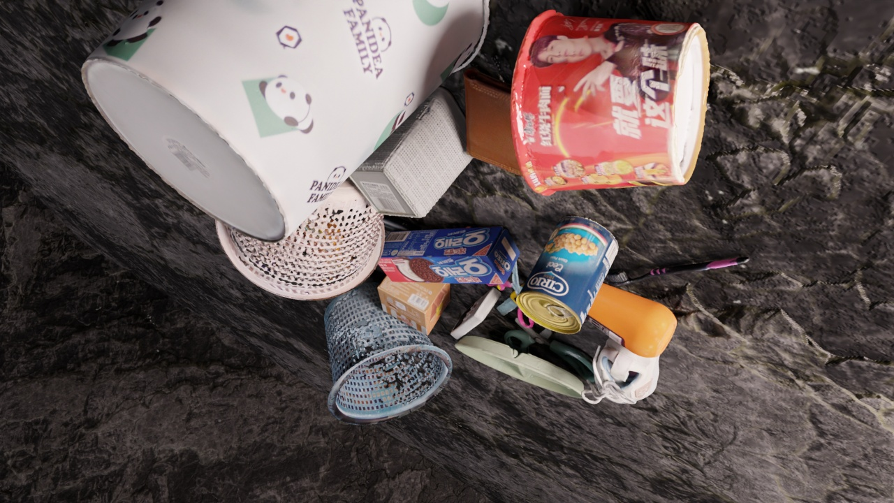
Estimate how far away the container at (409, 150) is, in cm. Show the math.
Edge pixels: (463, 117), (373, 207)
Physical span parallel to the image plane ~ 13.6 cm
Apparent span = sqrt((463 - 373)**2 + (207 - 117)**2) = 127 px
Focal length ~ 640 px
Depth = focal length * physical span / apparent span = 640 * 13.6 / 127 = 68.5 cm
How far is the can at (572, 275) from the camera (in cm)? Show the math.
Edge pixels: (593, 220), (541, 326)
Physical span parallel to the image plane ~ 13.0 cm
Apparent span = sqrt((593 - 541)**2 + (326 - 220)**2) = 118 px
Depth = focal length * physical span / apparent span = 640 * 13.0 / 118 = 70.5 cm
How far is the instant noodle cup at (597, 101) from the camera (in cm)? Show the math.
Edge pixels: (510, 101), (706, 101)
Physical span parallel to the image plane ~ 14.2 cm
Apparent span = 706 - 510 = 196 px
Depth = focal length * physical span / apparent span = 640 * 14.2 / 196 = 46.4 cm
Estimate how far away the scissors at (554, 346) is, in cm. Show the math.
Edge pixels: (504, 334), (593, 374)
Physical span parallel to the image plane ~ 15.8 cm
Apparent span = sqrt((593 - 504)**2 + (374 - 334)**2) = 98 px
Depth = focal length * physical span / apparent span = 640 * 15.8 / 98 = 103.2 cm
